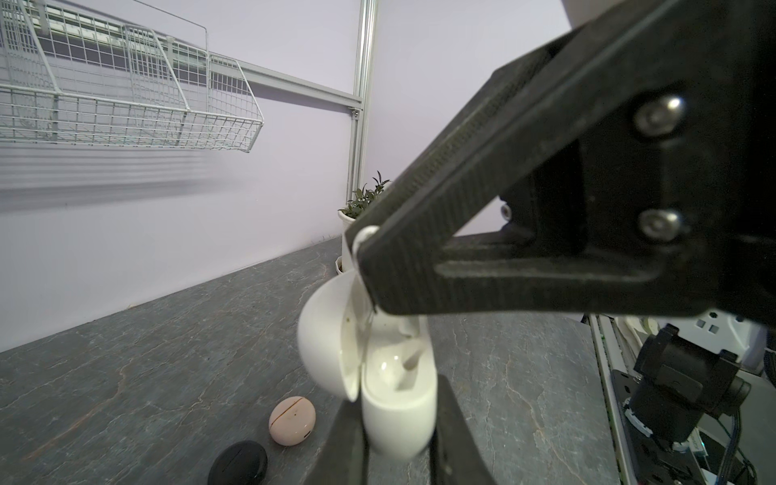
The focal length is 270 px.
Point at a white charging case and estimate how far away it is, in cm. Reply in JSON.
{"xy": [365, 349], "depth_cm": 8.0}
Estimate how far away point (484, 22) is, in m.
0.65
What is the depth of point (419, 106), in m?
0.77
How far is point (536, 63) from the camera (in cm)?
7.8
